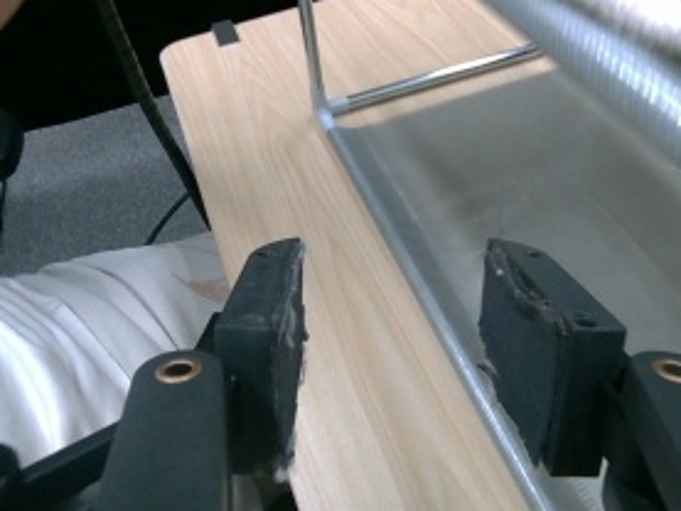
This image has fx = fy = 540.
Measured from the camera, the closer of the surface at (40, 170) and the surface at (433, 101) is the surface at (433, 101).
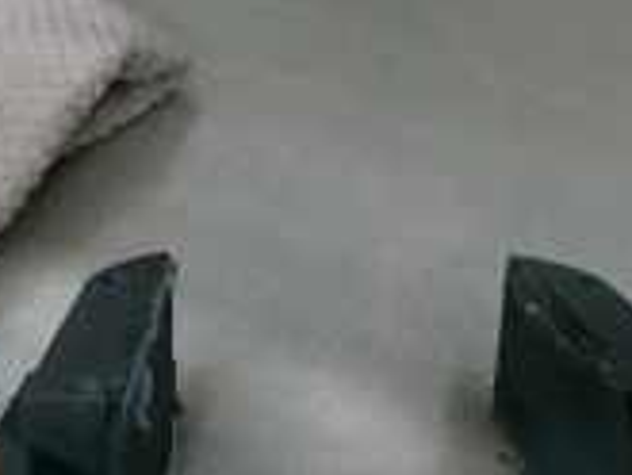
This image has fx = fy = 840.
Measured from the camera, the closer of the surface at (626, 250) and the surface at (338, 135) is the surface at (626, 250).
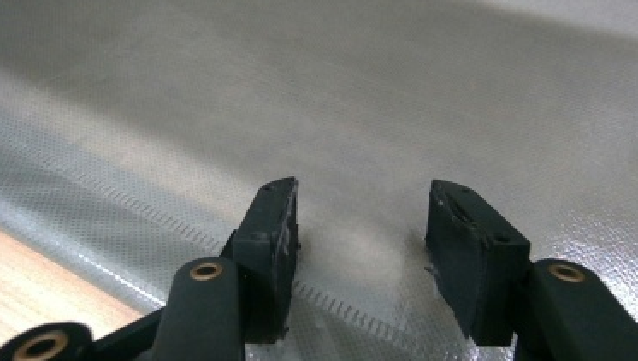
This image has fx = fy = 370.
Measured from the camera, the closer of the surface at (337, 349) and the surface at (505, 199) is the surface at (337, 349).
